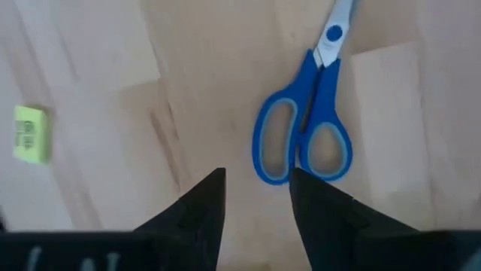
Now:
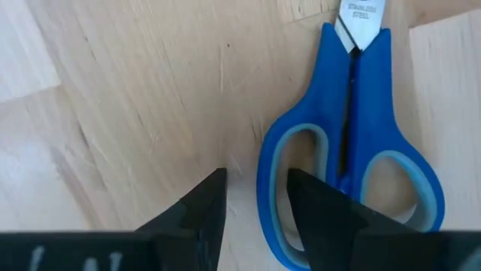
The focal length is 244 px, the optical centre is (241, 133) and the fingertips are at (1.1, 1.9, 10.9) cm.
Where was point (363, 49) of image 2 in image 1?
[325, 67]
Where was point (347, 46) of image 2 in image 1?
[318, 63]
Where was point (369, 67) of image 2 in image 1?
[326, 77]
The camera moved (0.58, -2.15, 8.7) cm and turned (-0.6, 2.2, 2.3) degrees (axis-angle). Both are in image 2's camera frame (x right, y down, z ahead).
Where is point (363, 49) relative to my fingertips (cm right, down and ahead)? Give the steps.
Same point in image 1: (325, 67)
Lens distortion: small
Corrected for the turn = (325, 67) rotated by (0.6, -2.2, -2.3) degrees = (312, 62)
Parallax in x = 312 − 363 = -51 px
Pixels from centre = 312 − 241 = 71 px
Depth = (focal length × move right − pixels from centre × move ahead) ÷ parallax = (244 × 0.58 − 71 × 8.7) ÷ (-51) = (141.52 − 617.7) ÷ (-51) = -476.18 ÷ (-51) = 9.3 cm
Right of the camera = (x − centre x) × depth ÷ focal length = (363 − 241) × 9.3 ÷ 244 = 4.7 cm
Down from the camera = (y − centre y) × depth ÷ focal length = (49 − 133) × 9.3 ÷ 244 = -3.2 cm
From the fingertips = (right, down, depth) − fingertips = (4.7, -3.2, 9.3) − (1.1, 1.9, 10.9) = (3.6, -5.1, -1.6) cm
Between the fingers? no
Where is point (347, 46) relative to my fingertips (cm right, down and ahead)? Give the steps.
Same point in image 1: (318, 63)
Lens distortion: small
Corrected for the turn = (318, 63) rotated by (0.6, -2.2, -2.3) degrees = (305, 58)
Parallax in x = 305 − 347 = -42 px
Pixels from centre = 305 − 241 = 64 px
Depth = (focal length × move right − pixels from centre × move ahead) ÷ parallax = (244 × 0.58 − 64 × 8.7) ÷ (-42) = (141.52 − 556.8) ÷ (-42) = -415.28 ÷ (-42) = 9.9 cm
Right of the camera = (x − centre x) × depth ÷ focal length = (347 − 241) × 9.9 ÷ 244 = 4.3 cm
Down from the camera = (y − centre y) × depth ÷ focal length = (46 − 133) × 9.9 ÷ 244 = -3.5 cm
From the fingertips = (right, down, depth) − fingertips = (4.3, -3.5, 9.9) − (1.1, 1.9, 10.9) = (3.2, -5.4, -1.0) cm
Between the fingers? no
